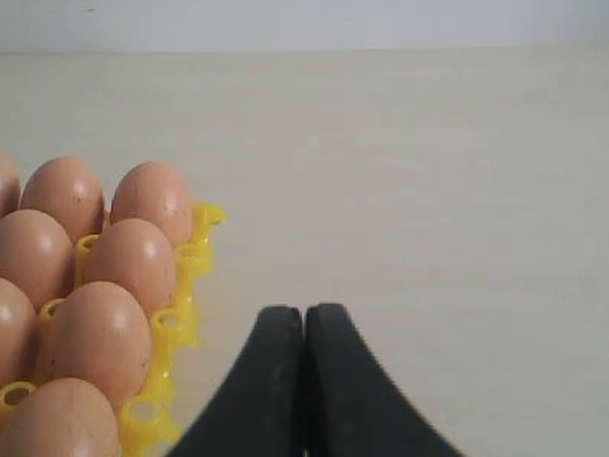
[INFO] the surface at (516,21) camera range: 27 inches
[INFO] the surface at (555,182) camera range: 21 inches
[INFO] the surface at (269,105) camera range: 24 inches
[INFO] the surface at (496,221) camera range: 19 inches
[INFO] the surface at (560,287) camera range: 17 inches
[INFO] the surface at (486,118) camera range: 24 inches
